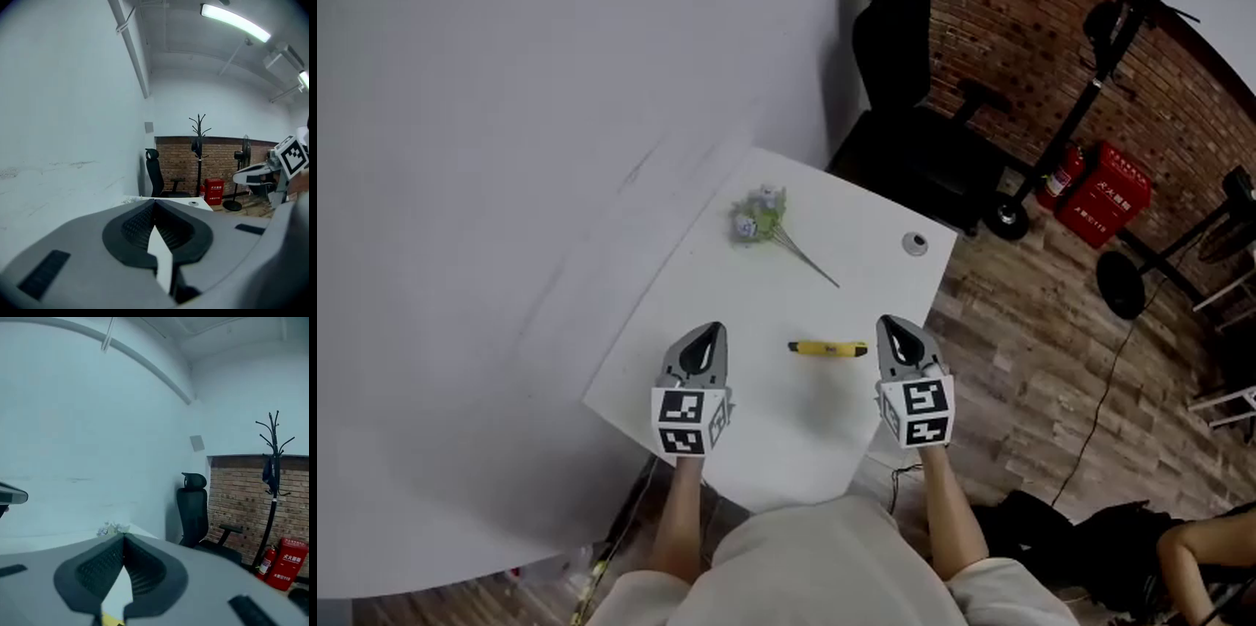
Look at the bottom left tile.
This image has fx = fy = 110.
Operator: what depth is the spot at (166, 409) at
Give it in centimeters.
Robot: Approx. 111.0 cm
Operator: So how far away from us is the spot at (65, 383) in this picture (centimeters)?
Robot: Approx. 39.9 cm
Operator: How far is the spot at (77, 439) from me, looking through this camera (centimeters)?
Robot: Approx. 47.3 cm
Operator: Say the depth of the spot at (98, 431). Give it in centimeters.
Robot: Approx. 56.6 cm
Operator: How far is the spot at (115, 489) from where the picture was taken (centimeters)?
Robot: Approx. 64.5 cm
Operator: Give me the depth of the spot at (89, 517). Give it in centimeters.
Robot: Approx. 51.0 cm
